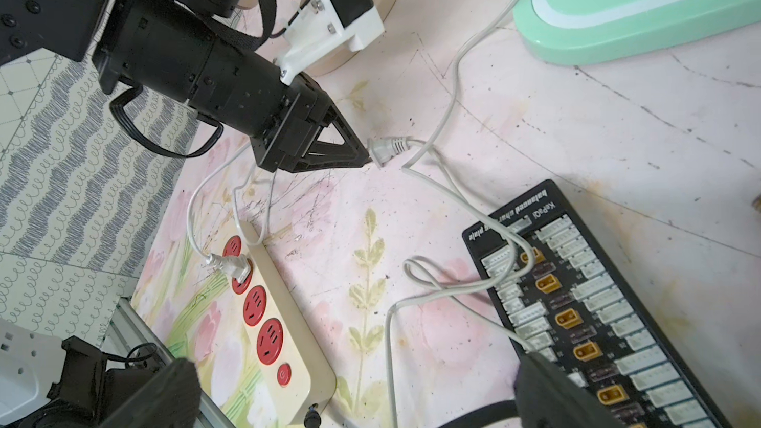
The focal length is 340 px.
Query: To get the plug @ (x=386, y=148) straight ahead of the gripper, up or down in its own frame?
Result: Down.
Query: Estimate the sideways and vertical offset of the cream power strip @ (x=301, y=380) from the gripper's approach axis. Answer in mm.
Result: 44 millimetres to the left, then 177 millimetres down.
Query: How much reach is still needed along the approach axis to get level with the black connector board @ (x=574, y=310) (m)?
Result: ~0.073 metres.
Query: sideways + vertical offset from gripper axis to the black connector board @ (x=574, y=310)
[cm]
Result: 11.7 centimetres to the right, then 5.4 centimetres down.
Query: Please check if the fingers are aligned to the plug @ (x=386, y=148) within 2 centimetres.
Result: No.
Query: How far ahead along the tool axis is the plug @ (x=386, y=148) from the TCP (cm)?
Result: ~26.0 centimetres.
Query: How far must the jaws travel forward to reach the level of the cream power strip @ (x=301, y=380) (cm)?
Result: ~11.9 centimetres.
